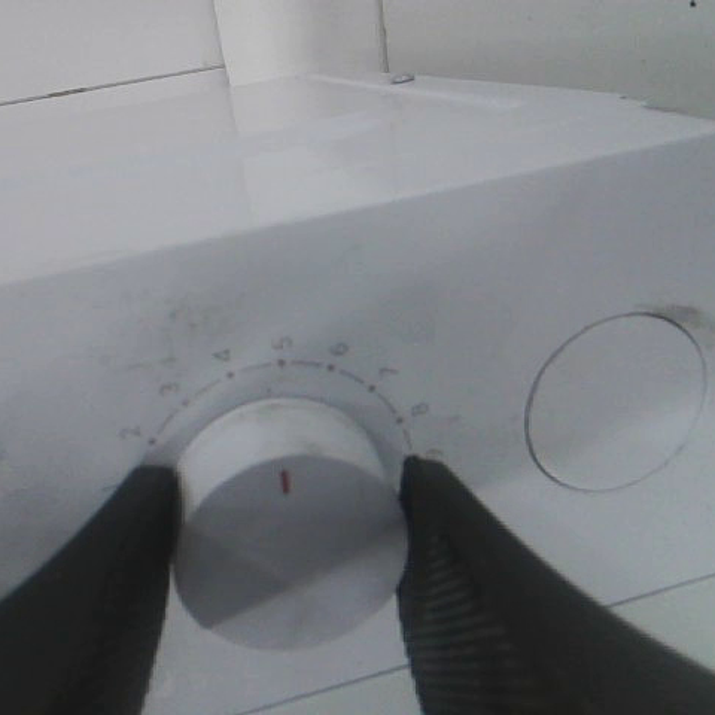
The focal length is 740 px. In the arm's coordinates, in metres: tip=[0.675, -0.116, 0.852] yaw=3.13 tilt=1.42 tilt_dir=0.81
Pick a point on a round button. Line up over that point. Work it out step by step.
Round button: at (614, 404)
Where the gripper would land: (283, 521)
Gap right in the image ≈ -0.008 m, ignoring height (the point only appears right of the landing spot because of the viewpoint)
Gap up in the image ≈ -0.006 m, ignoring height (the point only appears above the landing spot because of the viewpoint)
Image right, in the arm's axes = (cos(yaw), sin(yaw)) = (cos(3.13), sin(3.13)) = (-1.000, 0.012)
Image up, in the arm's axes = (-sin(yaw), cos(yaw)) = (-0.012, -1.000)
Move = gap right * image right + gap up * image up = -0.008 * (-1.000, 0.012) + (-0.006) * (-0.012, -1.000) = (0.008, 0.006) m
New position = tip + move = (0.675, -0.116) + (0.008, 0.006) = (0.683, -0.110) m
Distance to move = sqrt(0.008^2 + 0.006^2) = 0.010 m
Lined up before moving (within 0.02 m)? 0.010 < 0.02, so yes
